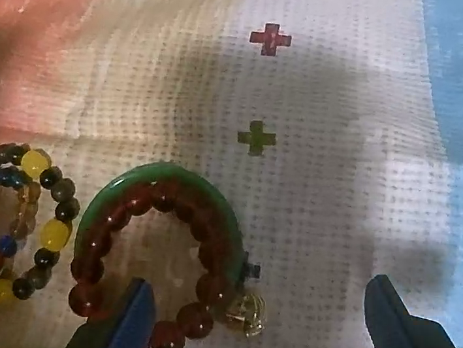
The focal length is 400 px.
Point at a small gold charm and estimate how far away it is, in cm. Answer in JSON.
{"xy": [243, 316], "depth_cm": 14.9}
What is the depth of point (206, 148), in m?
0.173
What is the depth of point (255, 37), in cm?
19.3
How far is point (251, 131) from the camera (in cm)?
17.5
